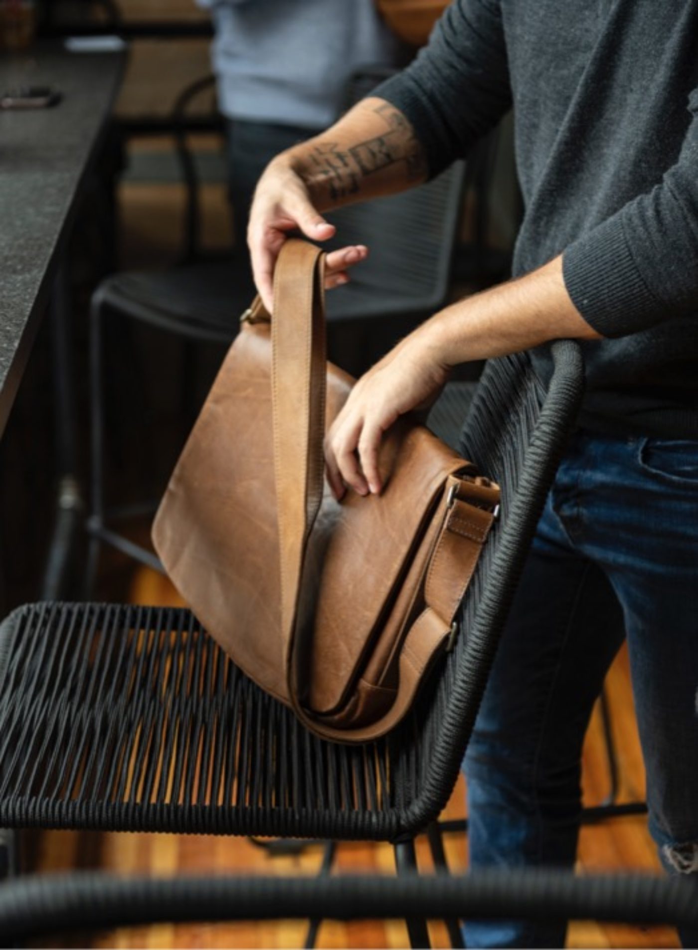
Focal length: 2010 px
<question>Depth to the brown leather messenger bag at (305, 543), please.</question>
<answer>The brown leather messenger bag at (305, 543) sits about 175.3 cm away.</answer>
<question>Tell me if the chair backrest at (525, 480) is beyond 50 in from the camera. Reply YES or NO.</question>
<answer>YES</answer>
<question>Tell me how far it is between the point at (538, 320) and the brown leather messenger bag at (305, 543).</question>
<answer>I get 27.9 cm.</answer>
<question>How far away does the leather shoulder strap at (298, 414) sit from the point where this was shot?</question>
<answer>Estimated at 176.3 cm.</answer>
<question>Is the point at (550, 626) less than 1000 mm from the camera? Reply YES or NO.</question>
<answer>NO</answer>
